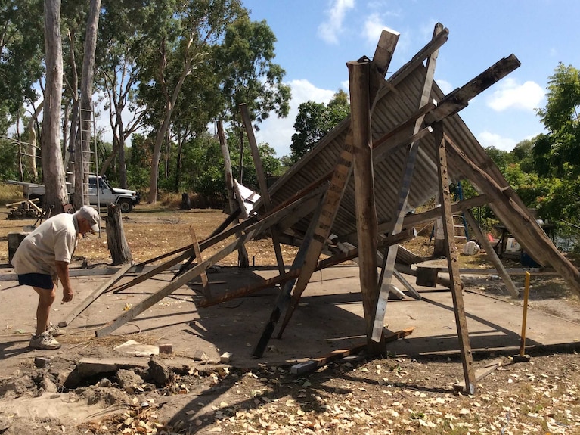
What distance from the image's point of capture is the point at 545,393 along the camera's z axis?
4.47 m

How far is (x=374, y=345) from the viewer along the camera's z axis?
17.4 ft

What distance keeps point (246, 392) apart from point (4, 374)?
7.31 feet

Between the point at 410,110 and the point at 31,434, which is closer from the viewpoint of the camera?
the point at 31,434

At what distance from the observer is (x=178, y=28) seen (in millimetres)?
31116

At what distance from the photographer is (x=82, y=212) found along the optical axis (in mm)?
5542

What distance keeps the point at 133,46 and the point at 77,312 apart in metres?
30.3

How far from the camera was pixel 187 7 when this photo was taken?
32369 mm

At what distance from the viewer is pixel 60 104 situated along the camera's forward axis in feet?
54.9

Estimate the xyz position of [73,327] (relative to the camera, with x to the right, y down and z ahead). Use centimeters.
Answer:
(-262, 134, 626)

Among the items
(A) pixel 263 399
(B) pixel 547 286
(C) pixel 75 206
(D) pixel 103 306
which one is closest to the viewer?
(A) pixel 263 399

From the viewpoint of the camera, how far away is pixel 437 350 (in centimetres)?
565

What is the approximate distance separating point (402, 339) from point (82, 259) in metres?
8.06

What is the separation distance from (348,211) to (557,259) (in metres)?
3.09

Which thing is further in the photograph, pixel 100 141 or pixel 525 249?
pixel 100 141

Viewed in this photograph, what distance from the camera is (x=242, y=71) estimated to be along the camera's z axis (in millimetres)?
34842

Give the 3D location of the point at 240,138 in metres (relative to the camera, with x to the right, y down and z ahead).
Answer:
(-3.66, -5.82, 38.02)

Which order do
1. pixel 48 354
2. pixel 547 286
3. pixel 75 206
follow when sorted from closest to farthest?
pixel 48 354, pixel 547 286, pixel 75 206

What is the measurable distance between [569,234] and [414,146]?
34.0 feet

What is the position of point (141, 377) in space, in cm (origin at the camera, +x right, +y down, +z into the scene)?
(-131, 142, 459)

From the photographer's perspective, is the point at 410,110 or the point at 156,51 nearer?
the point at 410,110

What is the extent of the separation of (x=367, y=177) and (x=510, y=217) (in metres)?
1.87

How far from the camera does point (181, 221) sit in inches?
918
